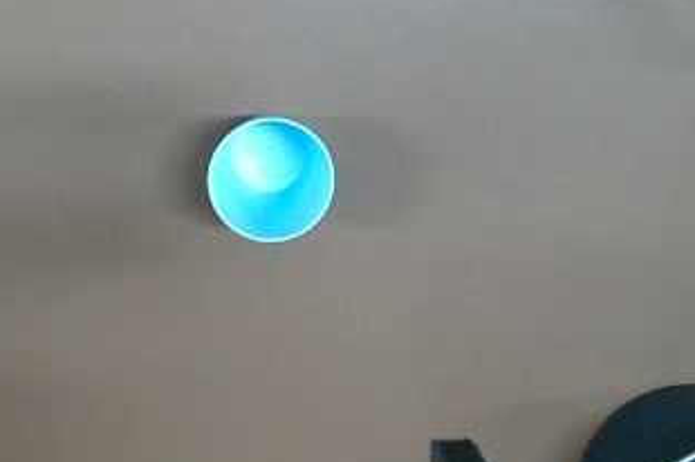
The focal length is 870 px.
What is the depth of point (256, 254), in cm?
62.0
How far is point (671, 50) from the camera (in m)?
0.584
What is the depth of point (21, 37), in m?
0.594
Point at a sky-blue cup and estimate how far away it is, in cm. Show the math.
Pixel: (270, 176)
Edge pixels: (207, 180), (335, 180)
Size in the image = 335 - 207 = 128 px
Actual size ≈ 8.4 cm
Distance from the camera = focal length · actual size / size in the image = 870 · 8.4 / 128 = 57.1 cm
